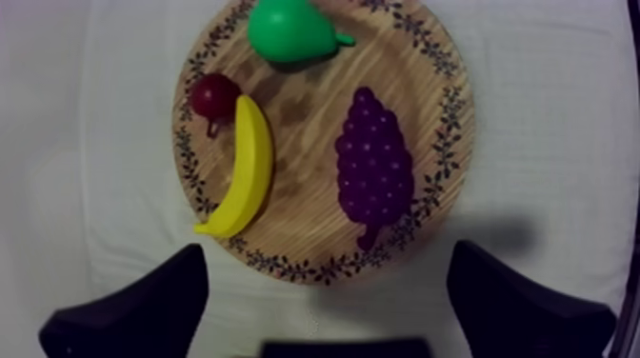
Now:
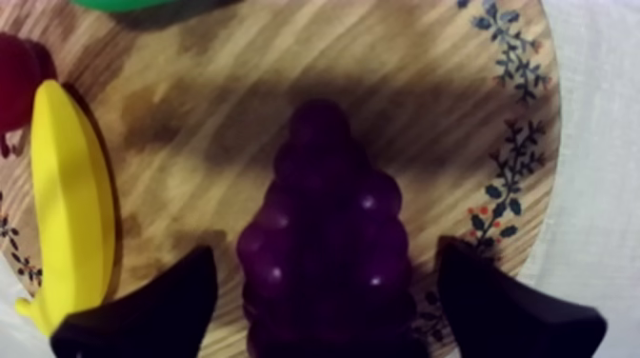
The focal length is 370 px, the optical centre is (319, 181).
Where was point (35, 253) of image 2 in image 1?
[216, 193]
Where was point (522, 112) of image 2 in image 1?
[449, 82]
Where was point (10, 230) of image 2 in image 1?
[199, 182]
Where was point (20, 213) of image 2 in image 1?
[209, 171]
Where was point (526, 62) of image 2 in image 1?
[446, 62]
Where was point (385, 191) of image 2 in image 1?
[387, 112]
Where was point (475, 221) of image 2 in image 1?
[439, 134]
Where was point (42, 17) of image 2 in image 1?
[233, 68]
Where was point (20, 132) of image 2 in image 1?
[216, 125]
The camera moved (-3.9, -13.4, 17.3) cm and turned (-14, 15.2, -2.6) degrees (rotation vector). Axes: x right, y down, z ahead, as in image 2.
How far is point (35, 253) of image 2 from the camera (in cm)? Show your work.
Match in image 1: (216, 193)
Lens distortion: too large to triangulate
Estimated depth: about 17.8 cm
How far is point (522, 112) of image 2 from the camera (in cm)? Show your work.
Match in image 1: (449, 82)
Lens distortion: too large to triangulate
Estimated depth: about 12.6 cm
